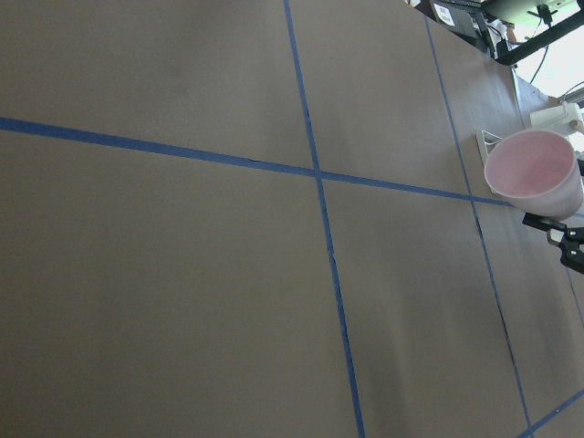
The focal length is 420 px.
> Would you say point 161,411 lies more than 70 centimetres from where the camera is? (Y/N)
N.
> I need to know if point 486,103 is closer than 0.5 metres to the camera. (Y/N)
N.
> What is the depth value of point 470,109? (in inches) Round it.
35 inches.
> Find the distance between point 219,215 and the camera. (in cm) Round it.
41 centimetres.
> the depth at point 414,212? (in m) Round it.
0.64 metres.
